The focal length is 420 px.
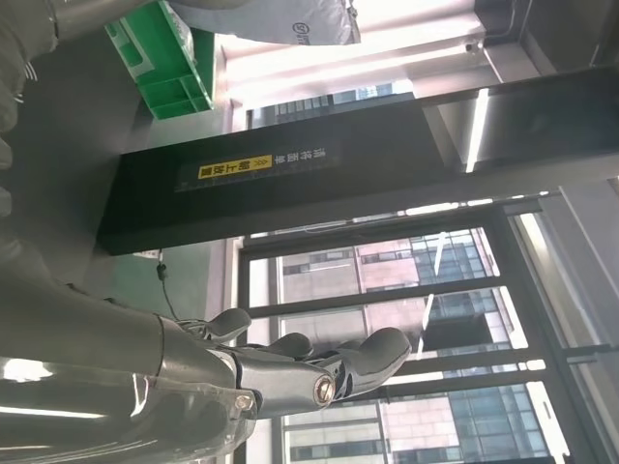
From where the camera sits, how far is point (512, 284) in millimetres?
2990

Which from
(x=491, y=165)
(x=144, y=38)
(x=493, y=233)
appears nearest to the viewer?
(x=491, y=165)

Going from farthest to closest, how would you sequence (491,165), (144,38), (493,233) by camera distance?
(493,233) > (144,38) > (491,165)

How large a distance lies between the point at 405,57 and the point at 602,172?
350.3 cm

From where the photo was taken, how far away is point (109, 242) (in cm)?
47.4

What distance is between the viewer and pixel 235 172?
49.3cm

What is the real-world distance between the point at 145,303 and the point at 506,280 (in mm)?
2965

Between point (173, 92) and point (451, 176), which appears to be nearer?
point (451, 176)

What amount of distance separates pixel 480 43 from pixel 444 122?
3.473m

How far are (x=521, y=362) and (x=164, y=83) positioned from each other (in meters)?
2.781

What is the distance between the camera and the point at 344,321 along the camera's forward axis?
333.3cm

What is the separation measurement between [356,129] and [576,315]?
297.0 centimetres

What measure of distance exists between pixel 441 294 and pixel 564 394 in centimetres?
97.5

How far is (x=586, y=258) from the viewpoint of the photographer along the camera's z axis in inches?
107.84

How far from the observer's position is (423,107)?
1.664 ft

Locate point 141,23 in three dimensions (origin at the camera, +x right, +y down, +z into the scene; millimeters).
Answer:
(-245, -304, 598)

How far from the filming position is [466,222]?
342.9 centimetres

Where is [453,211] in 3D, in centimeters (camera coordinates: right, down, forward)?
(117.4, -16.9, 345.1)

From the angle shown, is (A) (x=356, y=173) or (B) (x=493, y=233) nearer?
(A) (x=356, y=173)

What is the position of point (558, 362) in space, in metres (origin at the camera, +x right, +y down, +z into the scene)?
(1.547, 0.816, 2.609)

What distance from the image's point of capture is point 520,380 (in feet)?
8.603

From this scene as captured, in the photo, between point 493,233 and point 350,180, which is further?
point 493,233

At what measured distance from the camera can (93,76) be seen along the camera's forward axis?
521 millimetres
